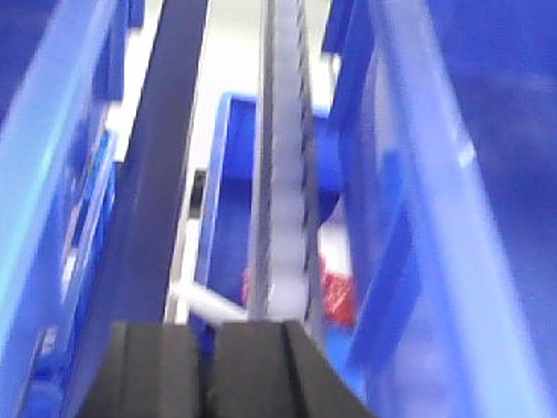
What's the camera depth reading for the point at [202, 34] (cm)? That's 57.9cm.
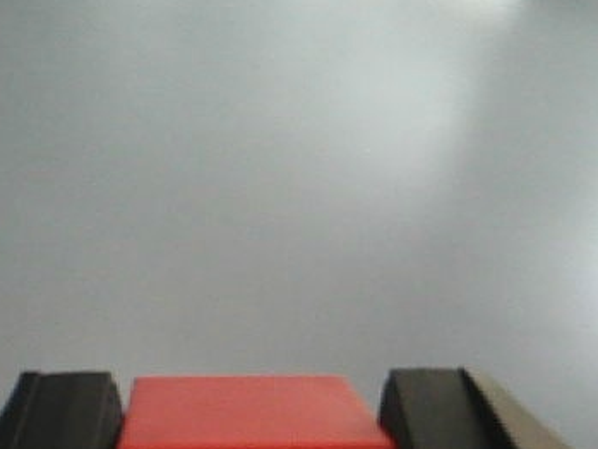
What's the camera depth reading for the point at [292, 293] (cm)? That's 147.9cm.
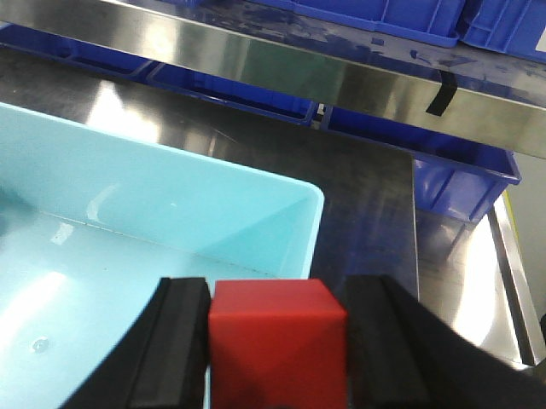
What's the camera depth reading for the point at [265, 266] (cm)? That's 35.0cm.
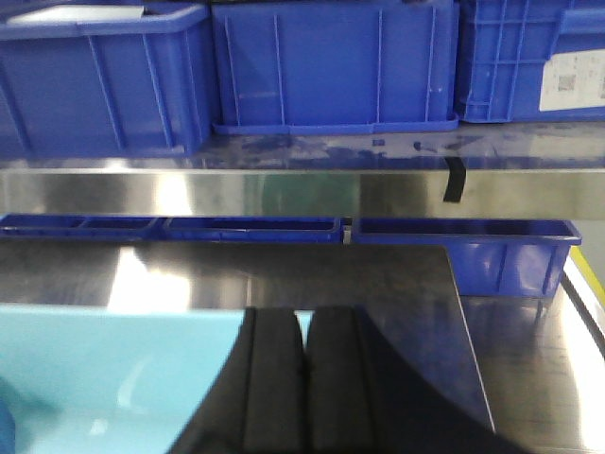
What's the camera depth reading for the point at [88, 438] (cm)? That's 35.6cm.
